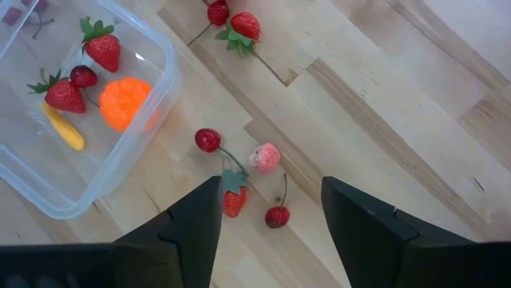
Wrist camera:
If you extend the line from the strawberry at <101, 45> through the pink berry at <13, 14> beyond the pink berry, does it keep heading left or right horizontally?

left

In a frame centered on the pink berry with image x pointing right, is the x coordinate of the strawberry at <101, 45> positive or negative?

positive

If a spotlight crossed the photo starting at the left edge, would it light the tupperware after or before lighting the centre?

before

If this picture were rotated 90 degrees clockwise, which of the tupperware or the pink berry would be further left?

the tupperware

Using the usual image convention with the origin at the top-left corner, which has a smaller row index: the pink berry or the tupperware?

the pink berry

